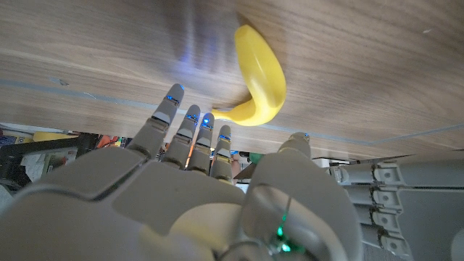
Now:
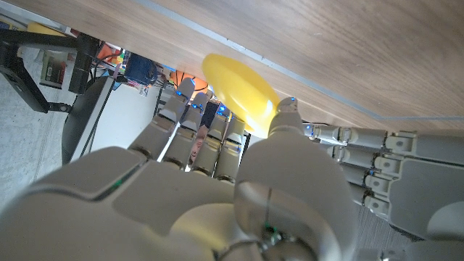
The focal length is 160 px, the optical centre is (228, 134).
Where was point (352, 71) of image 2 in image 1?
[323, 116]
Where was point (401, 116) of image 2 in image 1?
[385, 138]
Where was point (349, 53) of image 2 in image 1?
[314, 105]
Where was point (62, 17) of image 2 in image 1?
[65, 125]
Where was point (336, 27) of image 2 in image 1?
[294, 92]
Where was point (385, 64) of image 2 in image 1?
[347, 106]
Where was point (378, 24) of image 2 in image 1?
[326, 84]
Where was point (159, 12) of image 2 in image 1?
[148, 108]
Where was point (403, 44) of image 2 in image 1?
[353, 92]
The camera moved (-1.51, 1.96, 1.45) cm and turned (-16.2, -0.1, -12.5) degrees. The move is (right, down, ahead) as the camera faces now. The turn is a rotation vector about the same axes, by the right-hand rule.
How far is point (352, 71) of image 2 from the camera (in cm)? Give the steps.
In image 1: (323, 116)
Lens distortion: small, but non-square pixels can throw off triangulation
Estimated depth ≈ 23.5 cm
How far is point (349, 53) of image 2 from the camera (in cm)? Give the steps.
In image 1: (314, 105)
Lens distortion: small, but non-square pixels can throw off triangulation
Estimated depth ≈ 20.2 cm
